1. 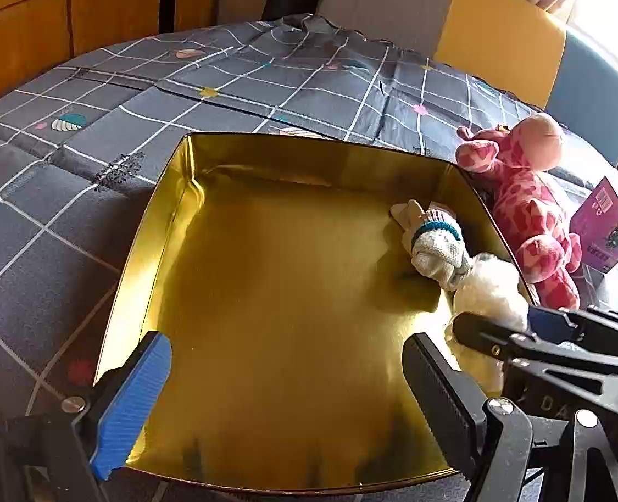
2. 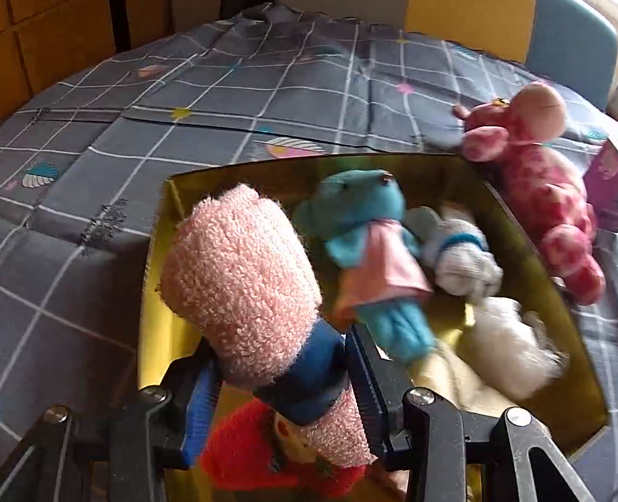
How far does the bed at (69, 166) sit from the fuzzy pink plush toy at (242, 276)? 0.374 m
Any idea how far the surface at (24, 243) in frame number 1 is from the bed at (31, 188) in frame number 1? 0.082 m
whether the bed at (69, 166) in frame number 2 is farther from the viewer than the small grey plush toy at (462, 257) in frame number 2 yes
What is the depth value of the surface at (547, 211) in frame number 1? 0.257 m
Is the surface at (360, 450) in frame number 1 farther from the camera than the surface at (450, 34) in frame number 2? no
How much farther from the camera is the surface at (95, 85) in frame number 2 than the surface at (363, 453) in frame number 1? 0.295 m
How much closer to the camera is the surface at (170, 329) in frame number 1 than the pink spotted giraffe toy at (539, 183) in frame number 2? 0.046 m
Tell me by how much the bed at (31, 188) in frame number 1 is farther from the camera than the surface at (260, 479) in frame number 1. 0.101 m
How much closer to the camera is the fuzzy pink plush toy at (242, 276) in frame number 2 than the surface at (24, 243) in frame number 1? 0.123 m
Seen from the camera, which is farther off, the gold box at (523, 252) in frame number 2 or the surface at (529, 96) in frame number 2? the surface at (529, 96) in frame number 2
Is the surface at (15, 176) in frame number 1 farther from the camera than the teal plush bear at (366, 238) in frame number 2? yes
